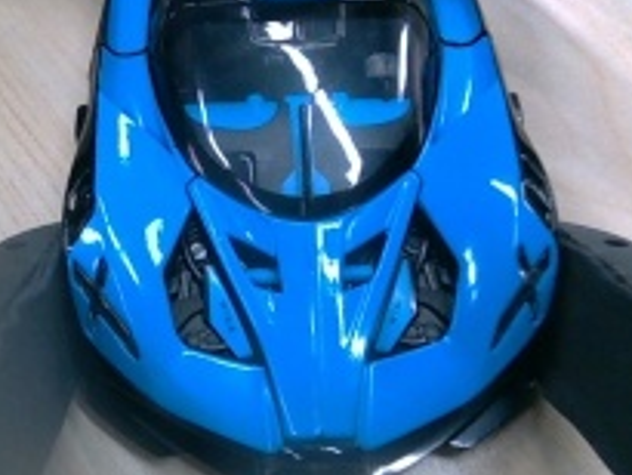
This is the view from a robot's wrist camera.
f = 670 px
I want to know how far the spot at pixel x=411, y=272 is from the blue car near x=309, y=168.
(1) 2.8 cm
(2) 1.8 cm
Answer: (2)
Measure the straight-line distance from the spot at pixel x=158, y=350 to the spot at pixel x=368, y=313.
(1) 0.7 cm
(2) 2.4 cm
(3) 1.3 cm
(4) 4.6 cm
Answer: (2)
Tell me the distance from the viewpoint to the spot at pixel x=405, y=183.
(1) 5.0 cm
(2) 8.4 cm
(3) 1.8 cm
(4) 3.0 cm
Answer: (2)
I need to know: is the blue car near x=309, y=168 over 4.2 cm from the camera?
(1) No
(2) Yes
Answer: (2)
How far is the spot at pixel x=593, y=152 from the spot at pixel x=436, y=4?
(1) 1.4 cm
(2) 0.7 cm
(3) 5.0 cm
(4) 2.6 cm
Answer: (3)
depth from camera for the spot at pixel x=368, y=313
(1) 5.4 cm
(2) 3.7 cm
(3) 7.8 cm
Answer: (3)
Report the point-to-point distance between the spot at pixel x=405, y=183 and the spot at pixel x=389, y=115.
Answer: 0.9 cm.
